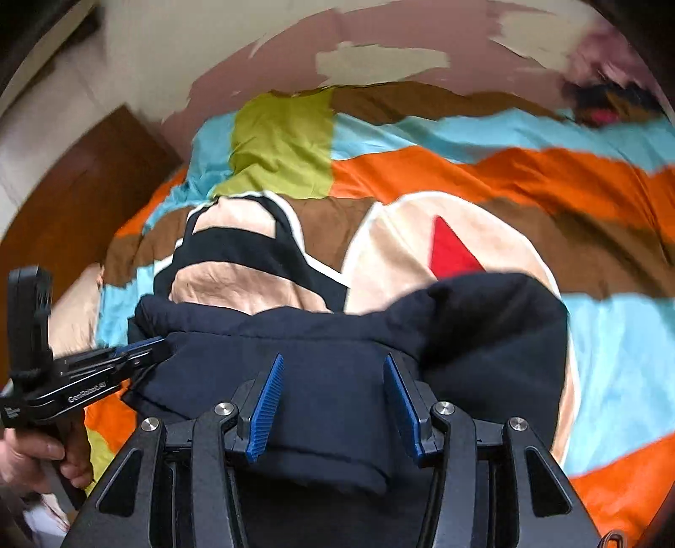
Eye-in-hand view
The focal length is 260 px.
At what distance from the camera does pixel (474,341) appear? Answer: That's 15.7 centimeters.
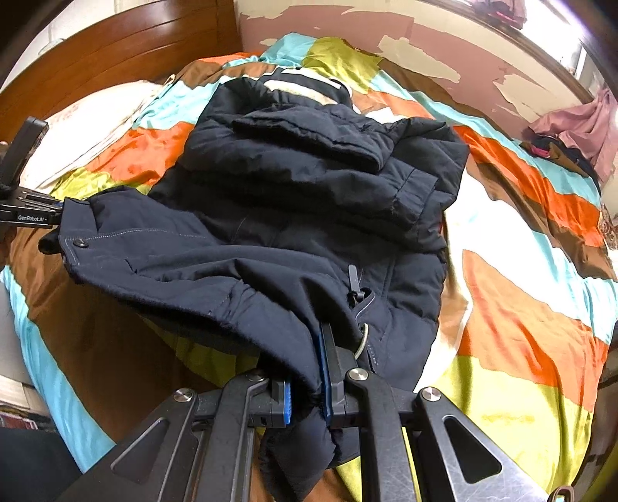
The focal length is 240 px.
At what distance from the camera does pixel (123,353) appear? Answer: That's 22.5 centimeters.
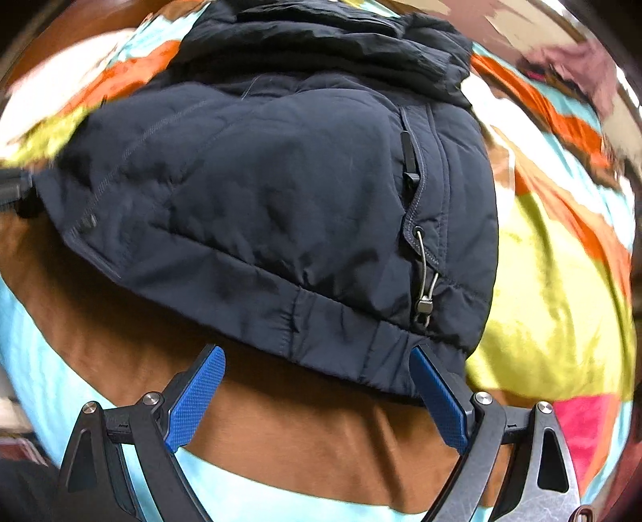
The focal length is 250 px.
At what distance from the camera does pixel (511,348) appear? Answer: That's 14.8 centimeters.
